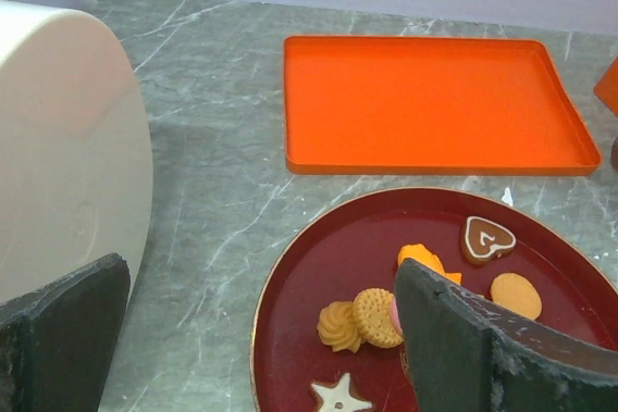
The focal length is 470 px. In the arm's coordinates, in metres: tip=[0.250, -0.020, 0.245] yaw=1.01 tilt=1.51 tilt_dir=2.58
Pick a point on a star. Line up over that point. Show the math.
Star: at (341, 406)
Spot straight below the gripper: (257, 410)
Error right in the picture ≈ 0.059 m
Error up in the picture ≈ 0.005 m
Picture right, in the arm's axes = (cos(yaw), sin(yaw)) = (cos(1.01), sin(1.01)) = (0.532, 0.847)
Picture up, in the arm's axes = (-sin(yaw), cos(yaw)) = (-0.847, 0.532)
Move = error right × picture right + error up × picture up = 0.059 × (0.532, 0.847) + 0.005 × (-0.847, 0.532) = (0.027, 0.053) m
Target = tip + move = (0.250, -0.020) + (0.027, 0.053) = (0.277, 0.033) m
Distance to move = √(0.027² + 0.053²) = 0.059 m
Lined up before the move (within 0.02 m)? 0.059 ≥ 0.02, so no
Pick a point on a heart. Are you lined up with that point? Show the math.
Heart: at (486, 238)
Spot straight below the gripper: (257, 410)
Error right in the picture ≈ 0.198 m
Error up in the picture ≈ 0.147 m
Picture right, in the arm's axes = (cos(yaw), sin(yaw)) = (cos(1.01), sin(1.01)) = (0.532, 0.847)
Picture up, in the arm's axes = (-sin(yaw), cos(yaw)) = (-0.847, 0.532)
Move = error right × picture right + error up × picture up = 0.198 × (0.532, 0.847) + 0.147 × (-0.847, 0.532) = (-0.019, 0.246) m
Target = tip + move = (0.250, -0.020) + (-0.019, 0.246) = (0.231, 0.226) m
Distance to move = √((-0.019)² + 0.246²) = 0.247 m
Lined up (within 0.02 m)? 0.247 ≥ 0.02, so no
